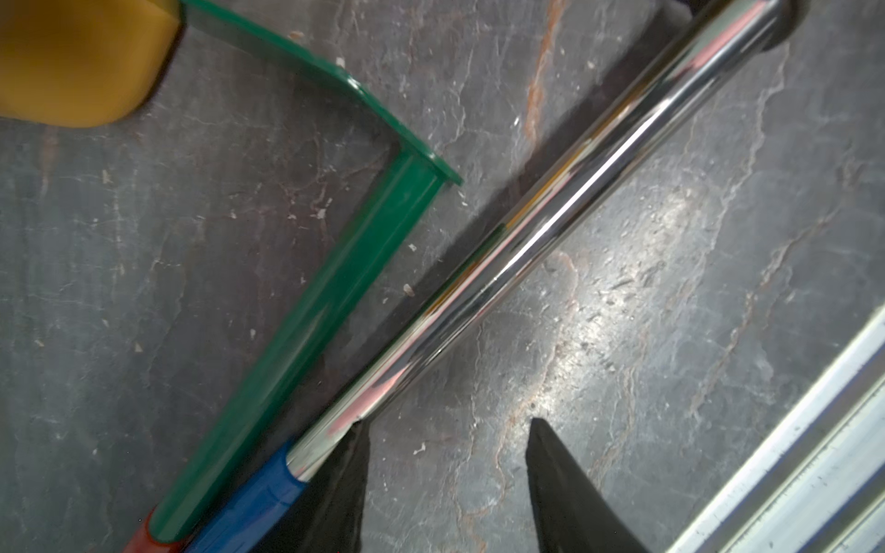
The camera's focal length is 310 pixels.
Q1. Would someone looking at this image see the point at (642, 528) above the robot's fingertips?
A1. no

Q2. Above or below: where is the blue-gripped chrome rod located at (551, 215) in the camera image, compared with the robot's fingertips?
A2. above

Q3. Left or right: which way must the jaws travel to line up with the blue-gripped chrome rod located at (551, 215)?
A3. right

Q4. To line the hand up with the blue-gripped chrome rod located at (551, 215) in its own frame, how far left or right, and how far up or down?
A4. right by 37 mm; up by 55 mm

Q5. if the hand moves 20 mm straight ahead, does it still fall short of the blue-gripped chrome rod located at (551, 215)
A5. yes

